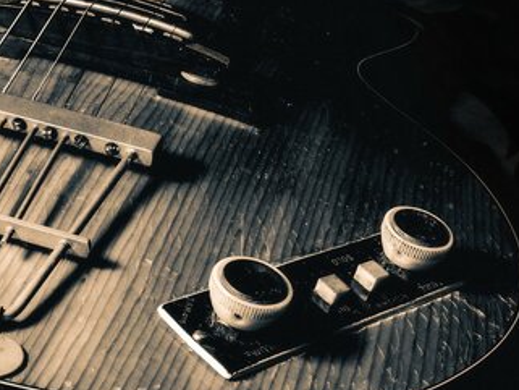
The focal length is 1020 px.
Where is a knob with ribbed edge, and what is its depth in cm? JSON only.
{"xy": [248, 293], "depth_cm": 32.0}
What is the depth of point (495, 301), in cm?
36.1
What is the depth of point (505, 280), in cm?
37.0
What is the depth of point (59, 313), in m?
0.330
